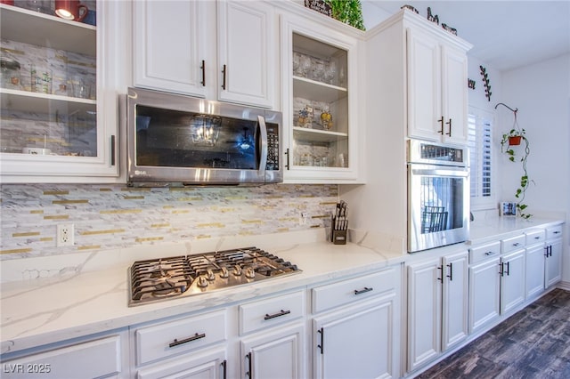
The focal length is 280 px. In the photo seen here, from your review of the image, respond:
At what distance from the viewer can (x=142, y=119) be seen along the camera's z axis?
50.4 inches

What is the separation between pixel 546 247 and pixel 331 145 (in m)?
3.00

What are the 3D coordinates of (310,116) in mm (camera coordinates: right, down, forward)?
(181, -517, 2012)

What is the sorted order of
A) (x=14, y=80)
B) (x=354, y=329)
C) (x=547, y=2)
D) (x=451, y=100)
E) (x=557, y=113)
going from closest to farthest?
(x=14, y=80) < (x=354, y=329) < (x=451, y=100) < (x=547, y=2) < (x=557, y=113)

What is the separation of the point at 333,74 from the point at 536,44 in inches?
119

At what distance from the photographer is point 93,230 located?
147 cm

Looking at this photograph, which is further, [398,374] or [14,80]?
[398,374]

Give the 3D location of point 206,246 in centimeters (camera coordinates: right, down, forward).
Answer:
(-49, 36, 176)

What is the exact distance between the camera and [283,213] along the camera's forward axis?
2084 mm

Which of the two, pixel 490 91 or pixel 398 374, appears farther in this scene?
pixel 490 91

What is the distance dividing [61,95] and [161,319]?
3.46 feet

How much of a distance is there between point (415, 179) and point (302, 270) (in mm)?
974

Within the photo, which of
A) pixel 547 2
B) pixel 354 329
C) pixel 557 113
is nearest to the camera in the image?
pixel 354 329

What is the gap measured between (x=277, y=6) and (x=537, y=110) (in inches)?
155

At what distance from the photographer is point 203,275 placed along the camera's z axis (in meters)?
1.32

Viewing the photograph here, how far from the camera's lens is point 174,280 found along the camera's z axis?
1235 mm

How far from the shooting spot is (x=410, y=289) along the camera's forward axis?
1790mm

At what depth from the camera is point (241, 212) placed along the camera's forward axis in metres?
1.90

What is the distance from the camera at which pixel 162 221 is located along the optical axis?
1.64 meters

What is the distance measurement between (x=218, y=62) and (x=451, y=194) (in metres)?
1.84

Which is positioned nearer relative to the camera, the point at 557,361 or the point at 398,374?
the point at 398,374

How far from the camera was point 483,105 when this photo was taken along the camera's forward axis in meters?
3.76

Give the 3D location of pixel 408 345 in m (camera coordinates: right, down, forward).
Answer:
(0.79, 1.00, 1.81)
